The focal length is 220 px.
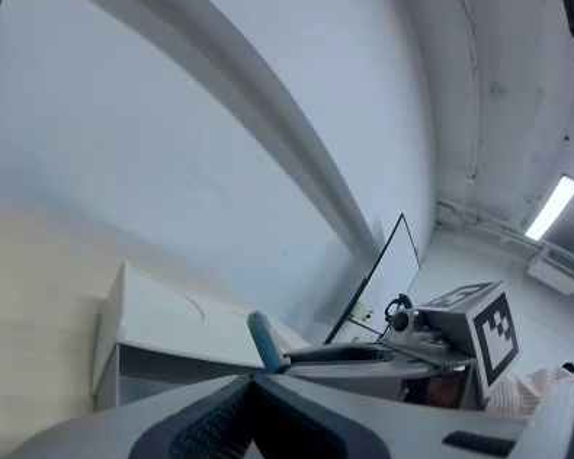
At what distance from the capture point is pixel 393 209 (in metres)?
1.813

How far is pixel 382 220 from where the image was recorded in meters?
1.689

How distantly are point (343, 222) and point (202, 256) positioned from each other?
3.467 feet

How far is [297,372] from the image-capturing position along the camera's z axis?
113mm

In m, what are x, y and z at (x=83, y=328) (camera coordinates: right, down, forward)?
(-0.224, 0.104, 0.164)

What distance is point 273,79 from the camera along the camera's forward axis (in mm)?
719

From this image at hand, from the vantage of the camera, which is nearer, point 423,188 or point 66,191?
point 66,191

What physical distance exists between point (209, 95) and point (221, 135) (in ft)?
0.499

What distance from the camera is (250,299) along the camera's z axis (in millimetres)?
1141

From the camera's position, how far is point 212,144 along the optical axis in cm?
76.8

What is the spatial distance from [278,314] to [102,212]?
45.39 inches

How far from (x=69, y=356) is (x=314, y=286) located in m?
1.540

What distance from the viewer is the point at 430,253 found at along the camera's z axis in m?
3.622

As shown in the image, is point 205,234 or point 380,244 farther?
point 380,244

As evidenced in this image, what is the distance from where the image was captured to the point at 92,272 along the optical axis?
282 millimetres

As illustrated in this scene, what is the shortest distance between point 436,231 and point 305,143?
383.7cm

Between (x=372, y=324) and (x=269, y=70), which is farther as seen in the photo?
(x=372, y=324)

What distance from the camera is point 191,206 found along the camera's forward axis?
2.537ft

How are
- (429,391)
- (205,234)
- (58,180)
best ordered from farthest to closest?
(205,234)
(58,180)
(429,391)

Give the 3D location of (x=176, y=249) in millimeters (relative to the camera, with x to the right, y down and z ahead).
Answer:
(-421, 67, 769)

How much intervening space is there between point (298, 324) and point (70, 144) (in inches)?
66.46

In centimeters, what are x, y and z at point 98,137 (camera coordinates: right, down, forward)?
(-53.8, -29.8, 49.5)

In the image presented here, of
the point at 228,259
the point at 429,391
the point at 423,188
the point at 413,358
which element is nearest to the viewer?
the point at 429,391
